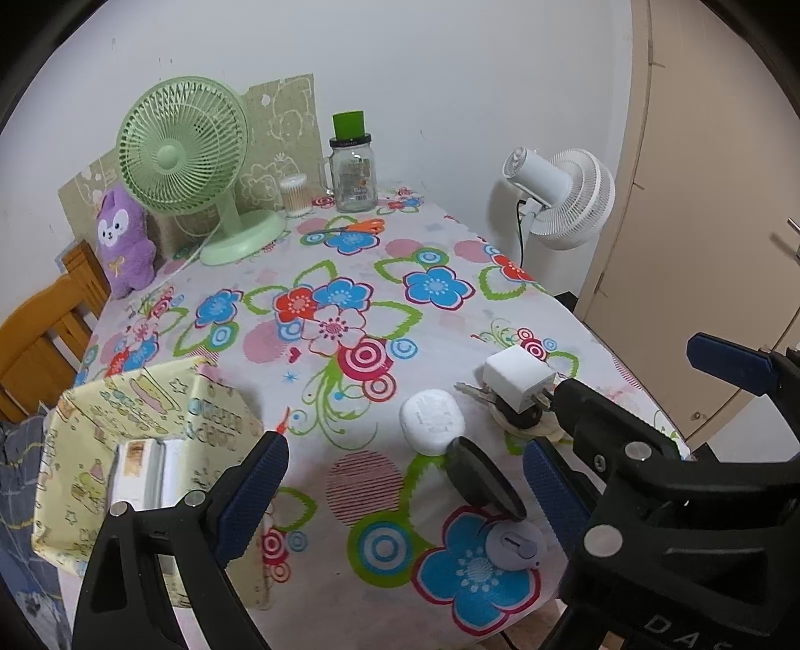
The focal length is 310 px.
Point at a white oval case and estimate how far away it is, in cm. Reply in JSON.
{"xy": [431, 420], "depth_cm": 22.1}
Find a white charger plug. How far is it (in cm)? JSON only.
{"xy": [517, 375], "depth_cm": 22.0}
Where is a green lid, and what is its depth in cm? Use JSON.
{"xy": [349, 126], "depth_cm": 39.9}
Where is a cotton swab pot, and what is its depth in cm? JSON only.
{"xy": [295, 194], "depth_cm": 49.5}
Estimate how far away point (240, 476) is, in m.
0.08
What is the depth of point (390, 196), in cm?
56.3
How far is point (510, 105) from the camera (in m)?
0.57
